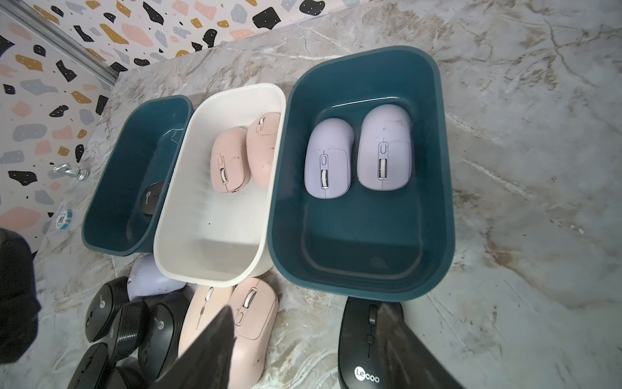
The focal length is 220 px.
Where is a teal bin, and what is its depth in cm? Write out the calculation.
Location: (368, 243)
Edge pixels: (347, 56), (365, 298)
Apparent size = √((365 - 347)² + (298 - 56)²) = 243 px
True size ≈ 24.4 cm
Depth = focal length × true size / apparent size = 220 × 24.4 / 243 = 22.1 cm
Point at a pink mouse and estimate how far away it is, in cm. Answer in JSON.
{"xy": [253, 301], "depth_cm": 24.5}
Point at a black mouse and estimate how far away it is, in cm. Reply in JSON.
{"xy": [167, 313], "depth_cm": 27.7}
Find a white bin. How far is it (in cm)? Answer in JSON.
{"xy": [210, 247], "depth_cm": 32.0}
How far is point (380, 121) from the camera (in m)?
0.246
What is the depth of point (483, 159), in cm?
23.3
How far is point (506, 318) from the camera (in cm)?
19.0
